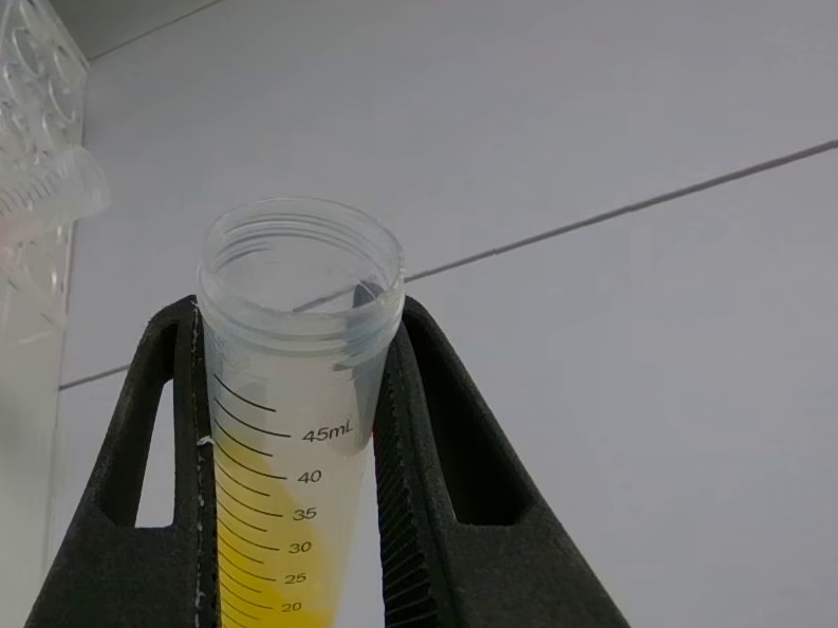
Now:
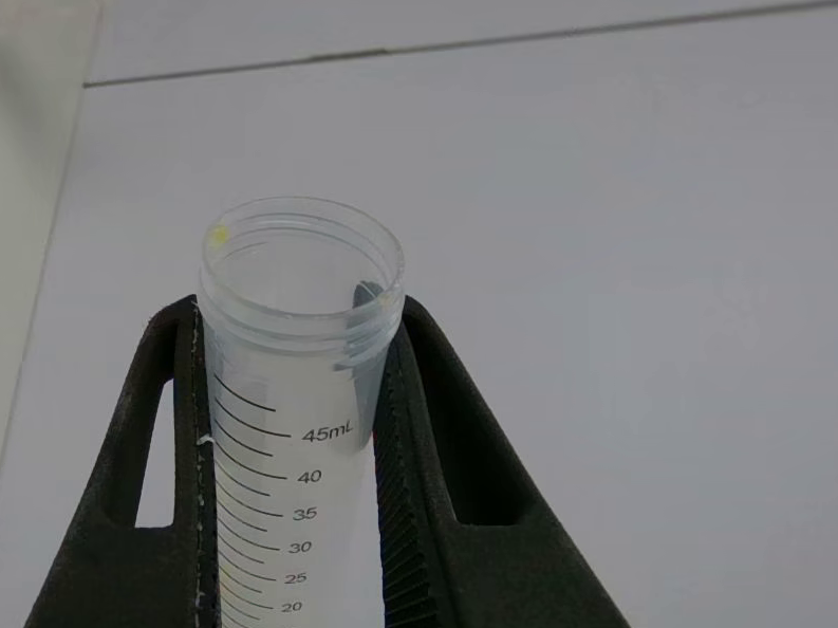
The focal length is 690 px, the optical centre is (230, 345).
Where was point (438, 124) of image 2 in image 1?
hidden
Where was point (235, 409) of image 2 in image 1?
moved
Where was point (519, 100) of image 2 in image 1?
[465, 323]
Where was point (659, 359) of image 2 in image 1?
[695, 557]
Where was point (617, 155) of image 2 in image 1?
[574, 356]
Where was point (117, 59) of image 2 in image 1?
[86, 358]
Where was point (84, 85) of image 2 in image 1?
[57, 388]
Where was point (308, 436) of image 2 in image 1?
moved
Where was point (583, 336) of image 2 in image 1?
[607, 547]
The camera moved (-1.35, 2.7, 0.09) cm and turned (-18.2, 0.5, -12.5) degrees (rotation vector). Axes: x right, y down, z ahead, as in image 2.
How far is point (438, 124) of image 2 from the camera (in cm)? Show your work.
Same point in image 1: hidden, so can't triangulate
Depth by eye ≈ 36.5 cm
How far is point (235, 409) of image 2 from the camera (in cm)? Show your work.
Same point in image 1: it moved, so can't triangulate
Depth by eye ≈ 15.8 cm
